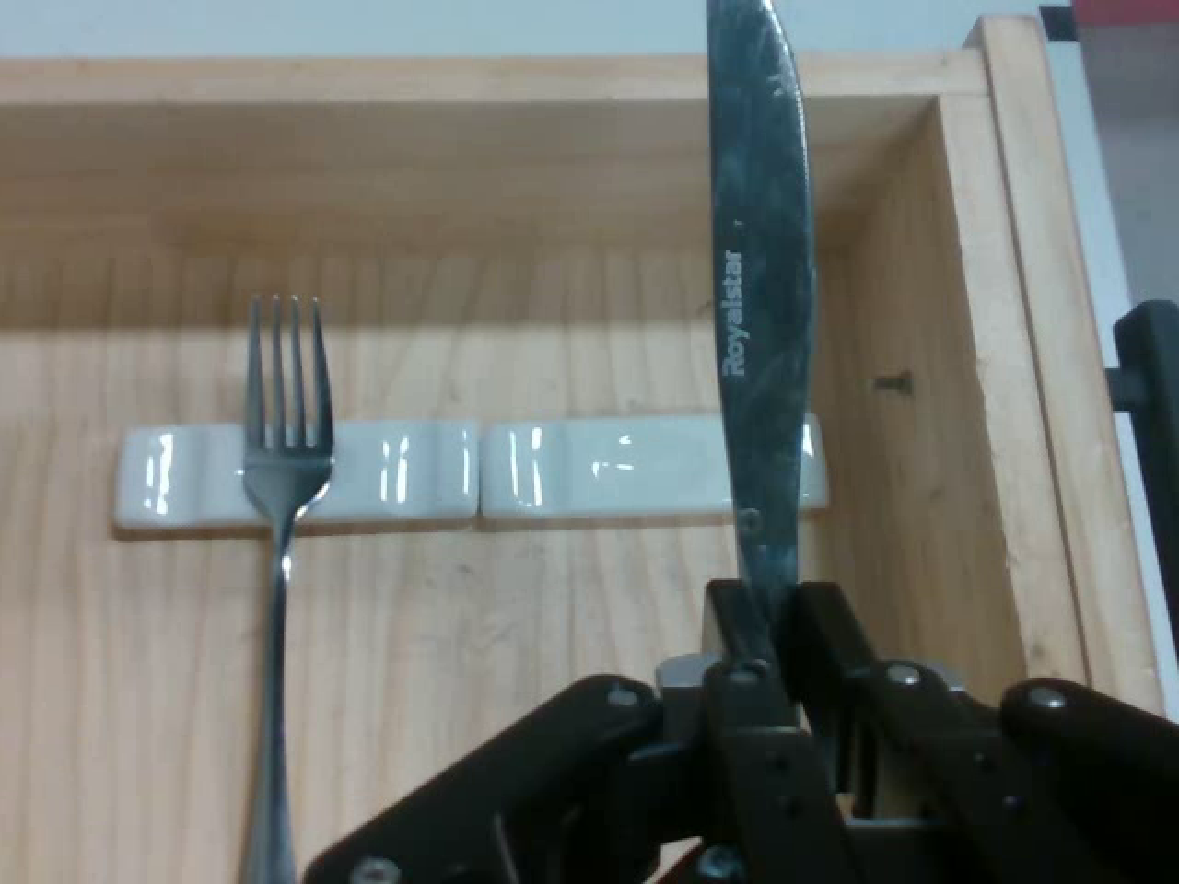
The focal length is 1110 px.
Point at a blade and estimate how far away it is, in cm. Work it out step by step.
Pixel: (763, 225)
Edges: (714, 312), (812, 310)
Size in pixels = √((812 − 714)² + (312 − 310)²) = 98 px
Physical size ≈ 1.5 cm
Depth = focal length × physical size / size in pixels = 1110 × 1.5 / 98 = 17.0 cm
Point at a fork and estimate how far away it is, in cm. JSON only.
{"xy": [288, 465], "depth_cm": 35.6}
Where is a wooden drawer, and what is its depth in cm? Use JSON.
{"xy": [492, 221], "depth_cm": 37.6}
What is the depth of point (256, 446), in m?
0.358
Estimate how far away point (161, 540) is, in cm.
35.9
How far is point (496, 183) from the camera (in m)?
0.355
